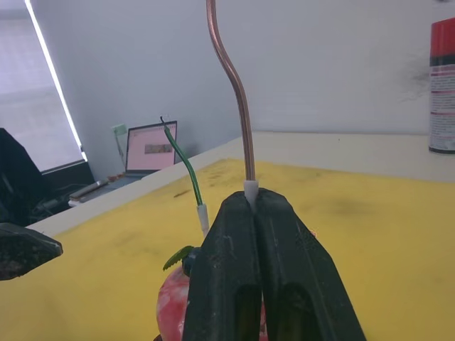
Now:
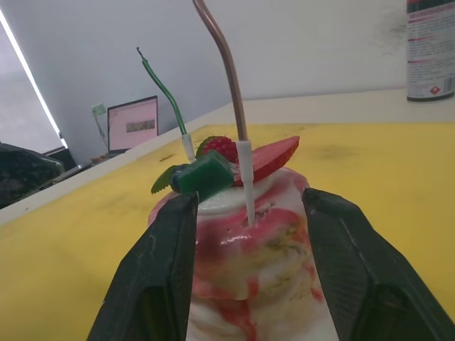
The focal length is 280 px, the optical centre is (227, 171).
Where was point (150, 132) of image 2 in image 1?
[168, 156]
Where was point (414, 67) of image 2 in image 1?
[437, 118]
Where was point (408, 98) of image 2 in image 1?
[430, 148]
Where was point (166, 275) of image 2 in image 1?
on the gripper
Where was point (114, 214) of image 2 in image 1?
[124, 255]
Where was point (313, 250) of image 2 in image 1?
on the gripper
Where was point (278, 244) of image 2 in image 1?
out of view
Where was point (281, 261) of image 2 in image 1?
out of view
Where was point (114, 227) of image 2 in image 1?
[124, 272]
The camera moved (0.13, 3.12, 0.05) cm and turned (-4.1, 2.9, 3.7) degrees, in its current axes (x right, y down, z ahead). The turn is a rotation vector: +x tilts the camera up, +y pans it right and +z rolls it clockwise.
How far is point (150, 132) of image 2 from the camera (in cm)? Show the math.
Same point in image 1: (168, 156)
Lens distortion: small
Corrected for the turn = (168, 156) rotated by (4.1, -2.9, -3.7) degrees = (151, 140)
Shift in y = 140 − 132 = 8 px, too small to triangulate
Estimated depth ≈ 116.0 cm
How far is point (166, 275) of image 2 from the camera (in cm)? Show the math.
Same point in image 1: it moves with the camera, so can't triangulate
Estimated depth ≈ 5.9 cm
